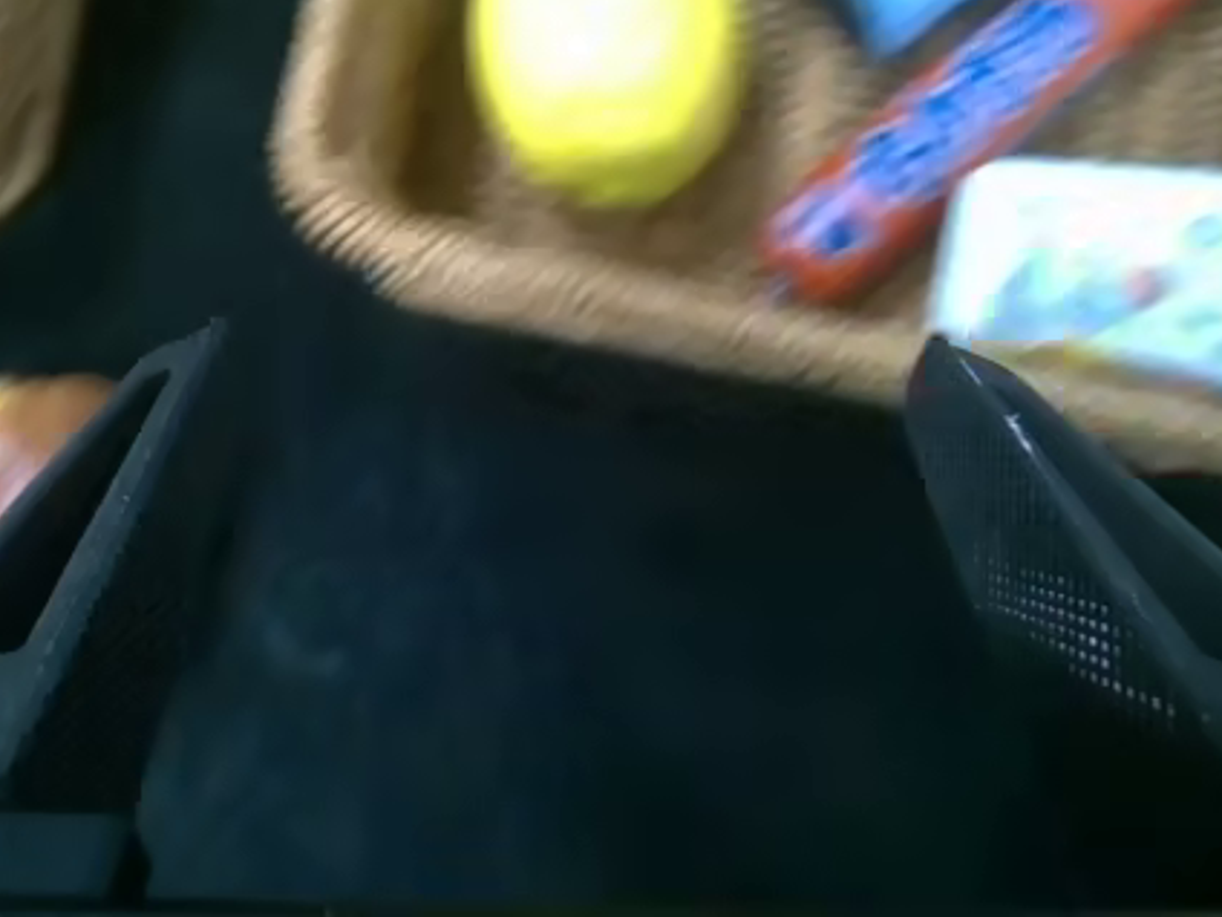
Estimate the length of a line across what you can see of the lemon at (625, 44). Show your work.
Physical size ~ 6.2 cm
Edges: (465, 44), (750, 44)
Size in the image = 750 - 465 = 285 px
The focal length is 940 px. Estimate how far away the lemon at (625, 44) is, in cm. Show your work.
Distance from the camera = focal length * physical size / size in the image = 940 * 6.2 / 285 = 20.4 cm
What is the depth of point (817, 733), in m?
0.24
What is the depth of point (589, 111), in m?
0.20
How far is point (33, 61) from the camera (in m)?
0.25
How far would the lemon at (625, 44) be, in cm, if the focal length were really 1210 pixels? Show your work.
Distance from the camera = focal length * physical size / size in the image = 1210 * 6.2 / 285 = 26.3 cm
